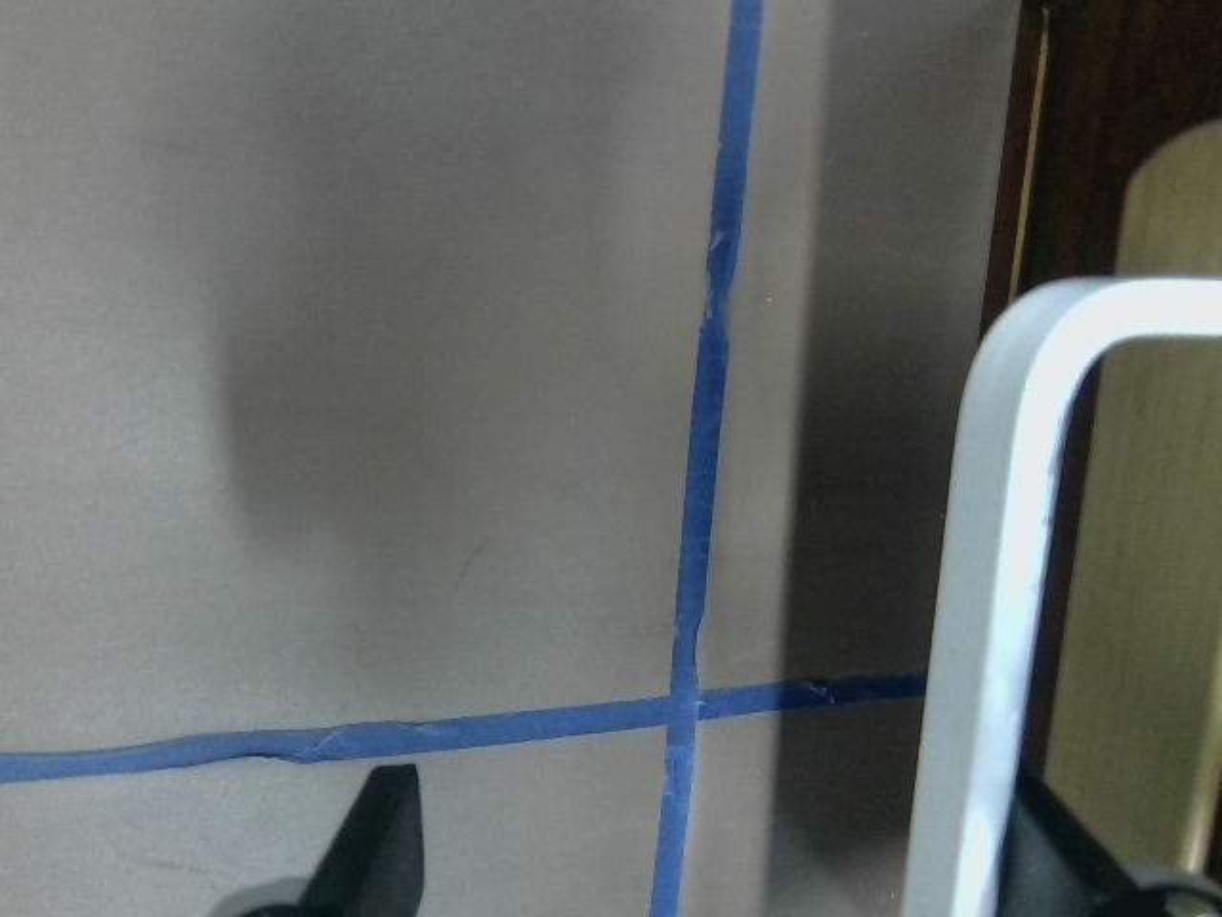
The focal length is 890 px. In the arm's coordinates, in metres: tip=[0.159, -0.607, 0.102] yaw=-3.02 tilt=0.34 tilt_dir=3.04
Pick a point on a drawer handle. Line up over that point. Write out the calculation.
Drawer handle: at (1012, 572)
Going straight down, the gripper lands at: (539, 591)
Error right in the image: about 0.055 m
Error up in the image: about 0.038 m
Image right, in the arm's axes = (cos(yaw), sin(yaw)) = (cos(-3.02), sin(-3.02)) = (-0.993, -0.121)
Image up, in the arm's axes = (-sin(yaw), cos(yaw)) = (0.121, -0.993)
Move = error right * image right + error up * image up = 0.055 * (-0.993, -0.121) + 0.038 * (0.121, -0.993) = (-0.050, -0.044) m
New position = tip + move = (0.159, -0.607) + (-0.050, -0.044) = (0.109, -0.651) m
Distance to move = sqrt((-0.050)^2 + (-0.044)^2) = 0.067 m
Lined up before the move (within 0.02 m)? 0.067 >= 0.02, so no
